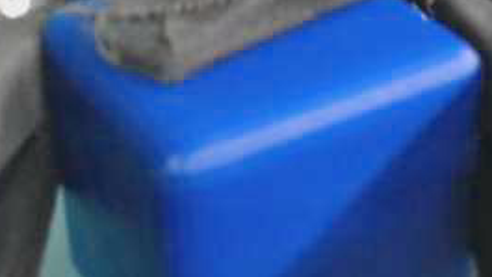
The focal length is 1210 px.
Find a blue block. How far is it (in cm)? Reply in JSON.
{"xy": [273, 203], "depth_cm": 12.2}
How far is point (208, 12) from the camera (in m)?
0.129
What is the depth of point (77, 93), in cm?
13.1
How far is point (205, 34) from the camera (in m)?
0.128
